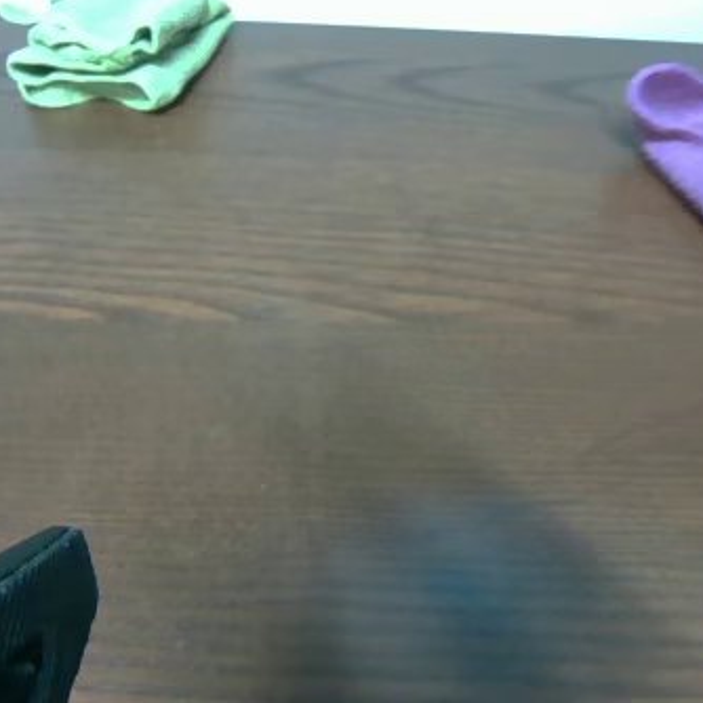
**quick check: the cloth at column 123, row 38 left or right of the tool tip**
Left

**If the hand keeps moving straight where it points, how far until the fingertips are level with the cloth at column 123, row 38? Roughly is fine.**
About 0.39 m

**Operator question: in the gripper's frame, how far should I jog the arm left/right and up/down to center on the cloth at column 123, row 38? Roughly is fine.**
0.18 m to the left and 0.05 m up

